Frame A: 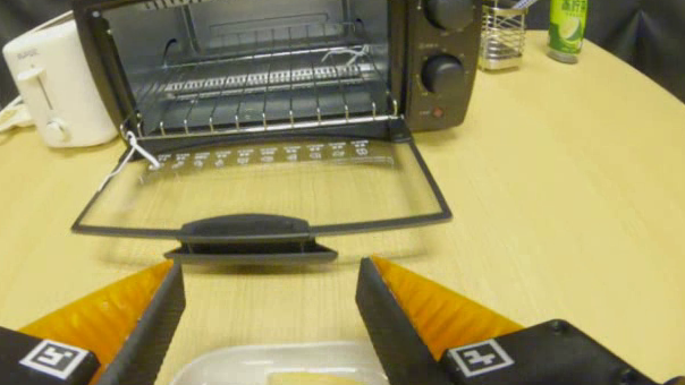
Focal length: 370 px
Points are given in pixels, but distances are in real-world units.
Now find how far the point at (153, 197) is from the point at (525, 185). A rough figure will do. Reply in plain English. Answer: I get 320 millimetres.
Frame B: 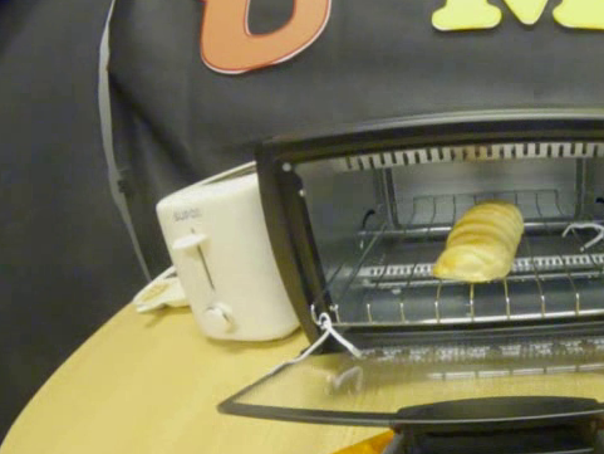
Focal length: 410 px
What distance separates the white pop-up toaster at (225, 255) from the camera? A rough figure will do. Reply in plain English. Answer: That's 340 millimetres.
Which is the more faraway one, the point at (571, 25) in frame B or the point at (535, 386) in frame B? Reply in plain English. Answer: The point at (571, 25) in frame B is further away.
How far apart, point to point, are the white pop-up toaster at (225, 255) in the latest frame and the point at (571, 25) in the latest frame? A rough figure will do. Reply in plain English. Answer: Straight line: 615 millimetres.
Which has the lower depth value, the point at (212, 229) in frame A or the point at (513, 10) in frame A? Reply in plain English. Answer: The point at (212, 229) in frame A is the nearer one.
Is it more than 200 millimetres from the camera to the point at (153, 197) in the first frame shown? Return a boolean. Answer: True
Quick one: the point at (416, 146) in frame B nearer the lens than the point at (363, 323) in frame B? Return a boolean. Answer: True
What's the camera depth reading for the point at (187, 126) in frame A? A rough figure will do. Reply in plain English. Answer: Somewhere near 313 millimetres.
